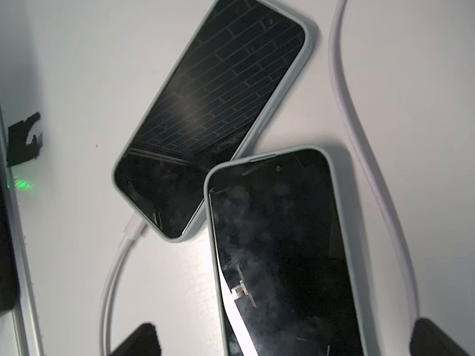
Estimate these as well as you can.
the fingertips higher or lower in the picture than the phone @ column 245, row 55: Lower.
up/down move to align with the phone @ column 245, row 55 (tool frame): Up: 63 millimetres.
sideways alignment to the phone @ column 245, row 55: Left: 21 millimetres.
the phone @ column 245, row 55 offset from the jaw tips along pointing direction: 132 millimetres.
